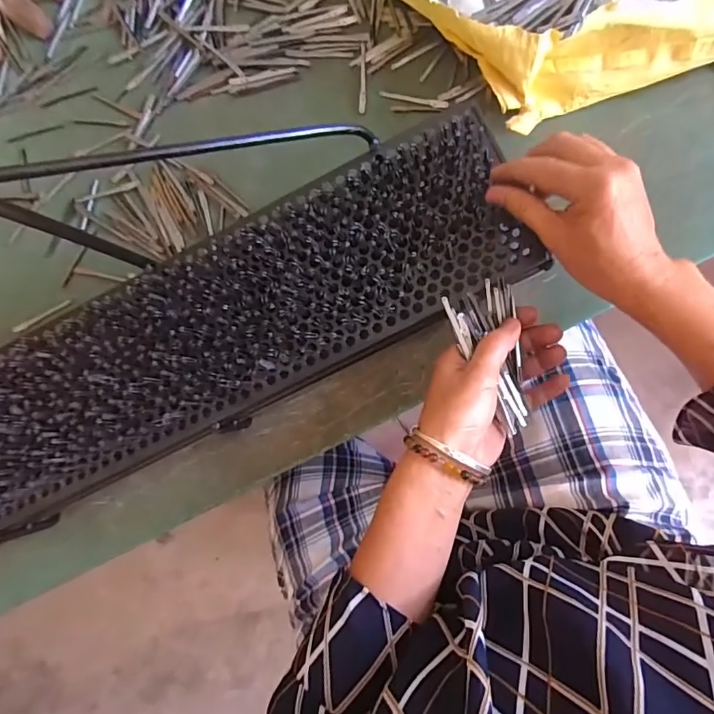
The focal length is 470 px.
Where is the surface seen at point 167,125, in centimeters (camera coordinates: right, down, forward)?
(-18.7, -23.7, 51.3)

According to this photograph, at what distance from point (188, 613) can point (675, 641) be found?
1.16m

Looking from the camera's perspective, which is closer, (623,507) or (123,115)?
(623,507)

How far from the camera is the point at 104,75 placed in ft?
1.75

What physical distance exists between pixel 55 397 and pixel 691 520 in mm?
1147

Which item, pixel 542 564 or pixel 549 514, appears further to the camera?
pixel 549 514

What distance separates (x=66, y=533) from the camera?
0.50 meters

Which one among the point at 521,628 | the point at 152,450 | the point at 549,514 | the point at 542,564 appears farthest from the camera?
the point at 152,450

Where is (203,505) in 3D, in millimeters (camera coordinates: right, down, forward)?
(-137, 138, 469)

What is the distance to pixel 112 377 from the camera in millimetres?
416

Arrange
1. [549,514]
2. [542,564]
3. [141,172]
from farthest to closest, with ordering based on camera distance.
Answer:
1. [141,172]
2. [549,514]
3. [542,564]

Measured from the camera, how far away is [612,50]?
0.36m

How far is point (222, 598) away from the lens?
1.15m

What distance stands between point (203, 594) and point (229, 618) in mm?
88

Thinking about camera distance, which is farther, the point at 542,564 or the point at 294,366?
the point at 294,366

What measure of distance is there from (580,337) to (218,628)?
3.603 ft

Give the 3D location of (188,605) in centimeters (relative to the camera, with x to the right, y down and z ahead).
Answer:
(-36.7, 56.3, 115.6)

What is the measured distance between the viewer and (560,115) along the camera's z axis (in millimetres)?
401

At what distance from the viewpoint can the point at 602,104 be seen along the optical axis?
394 mm

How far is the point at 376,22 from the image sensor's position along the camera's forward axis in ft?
1.49

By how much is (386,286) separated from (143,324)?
0.20 m

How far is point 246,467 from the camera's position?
1.507 ft

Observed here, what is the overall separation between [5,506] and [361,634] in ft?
1.07
